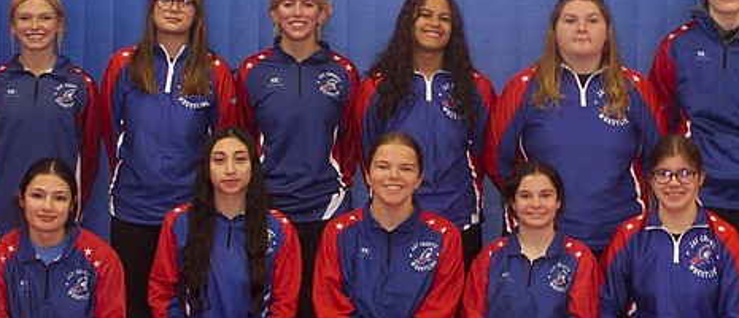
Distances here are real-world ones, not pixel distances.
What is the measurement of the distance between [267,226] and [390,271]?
430mm

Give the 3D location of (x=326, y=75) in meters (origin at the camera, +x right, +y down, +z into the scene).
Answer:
(-0.15, -0.29, 5.58)

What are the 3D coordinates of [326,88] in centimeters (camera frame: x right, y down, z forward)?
(-15, -25, 556)

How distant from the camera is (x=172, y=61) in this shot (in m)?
5.59

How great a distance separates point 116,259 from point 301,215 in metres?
0.70

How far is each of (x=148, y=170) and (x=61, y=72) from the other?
0.51 metres

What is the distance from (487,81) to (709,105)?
775 millimetres

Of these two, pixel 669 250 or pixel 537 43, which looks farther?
pixel 537 43

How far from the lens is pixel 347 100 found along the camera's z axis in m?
5.60

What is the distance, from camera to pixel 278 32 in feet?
18.8

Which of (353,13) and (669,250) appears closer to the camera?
(669,250)

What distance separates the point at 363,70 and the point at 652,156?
1.36 meters

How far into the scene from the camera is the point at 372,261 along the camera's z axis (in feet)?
16.7

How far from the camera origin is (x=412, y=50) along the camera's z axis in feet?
18.0

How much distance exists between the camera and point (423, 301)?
5078 millimetres

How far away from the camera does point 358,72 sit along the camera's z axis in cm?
588

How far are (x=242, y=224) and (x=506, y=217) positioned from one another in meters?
0.89

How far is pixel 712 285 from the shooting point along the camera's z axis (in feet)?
16.7

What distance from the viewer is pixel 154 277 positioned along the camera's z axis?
520 cm

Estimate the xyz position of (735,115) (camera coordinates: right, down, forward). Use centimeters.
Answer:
(126, -15, 546)
